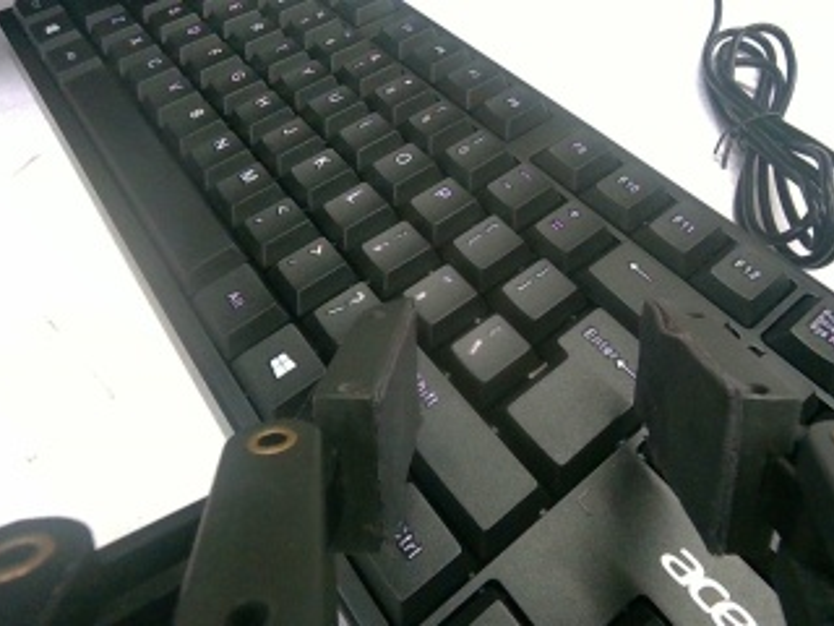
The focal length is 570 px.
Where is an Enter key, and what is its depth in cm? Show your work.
Location: (569, 418)
Opposite edges: (550, 371), (618, 439)
Size in the image = √((618 - 550)² + (439 - 371)²) = 96 px
Real size ≈ 2.0 cm
Distance from the camera = focal length × real size / size in the image = 570 × 2.0 / 96 = 11.9 cm
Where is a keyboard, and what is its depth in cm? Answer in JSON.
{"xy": [332, 168], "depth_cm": 16.1}
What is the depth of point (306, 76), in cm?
18.6
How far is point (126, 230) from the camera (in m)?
0.159
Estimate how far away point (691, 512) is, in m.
0.079
